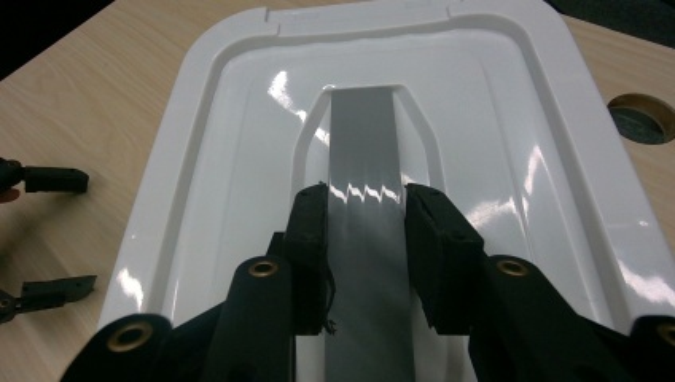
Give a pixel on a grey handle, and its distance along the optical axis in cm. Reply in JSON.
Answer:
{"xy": [362, 150], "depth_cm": 11.5}

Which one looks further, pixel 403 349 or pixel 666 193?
pixel 666 193

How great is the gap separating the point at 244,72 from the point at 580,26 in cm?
32.2

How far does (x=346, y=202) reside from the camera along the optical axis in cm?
10.3

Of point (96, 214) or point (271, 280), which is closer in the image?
point (271, 280)

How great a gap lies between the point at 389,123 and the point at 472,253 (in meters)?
0.063

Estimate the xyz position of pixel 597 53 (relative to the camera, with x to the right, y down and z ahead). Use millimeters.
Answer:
(229, -121, 301)

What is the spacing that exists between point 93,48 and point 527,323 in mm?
488

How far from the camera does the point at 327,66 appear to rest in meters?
0.167

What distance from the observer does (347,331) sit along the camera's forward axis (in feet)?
0.280

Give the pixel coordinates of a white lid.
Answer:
(510, 120)

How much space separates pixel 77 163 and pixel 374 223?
0.333 meters

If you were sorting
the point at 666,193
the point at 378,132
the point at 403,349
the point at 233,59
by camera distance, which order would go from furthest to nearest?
the point at 666,193 → the point at 233,59 → the point at 378,132 → the point at 403,349

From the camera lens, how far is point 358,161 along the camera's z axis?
0.368 feet

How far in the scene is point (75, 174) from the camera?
11.15 inches

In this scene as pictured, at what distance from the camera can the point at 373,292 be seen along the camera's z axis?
0.090 meters

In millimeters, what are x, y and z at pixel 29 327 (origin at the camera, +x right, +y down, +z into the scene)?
(-223, 99, 250)

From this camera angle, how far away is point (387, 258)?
3.69 inches

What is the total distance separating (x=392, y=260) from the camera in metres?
0.094
